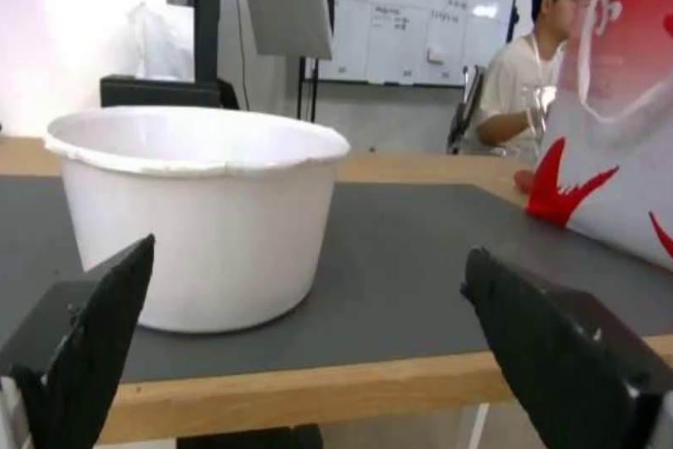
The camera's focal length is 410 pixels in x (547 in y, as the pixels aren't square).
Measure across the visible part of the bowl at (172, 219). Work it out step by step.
True span ≈ 18.4 cm
Edges: (71, 219), (326, 219)
Apparent span = 326 - 71 = 255 px
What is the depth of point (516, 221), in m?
0.567
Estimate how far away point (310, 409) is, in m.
0.268
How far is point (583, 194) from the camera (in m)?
0.510
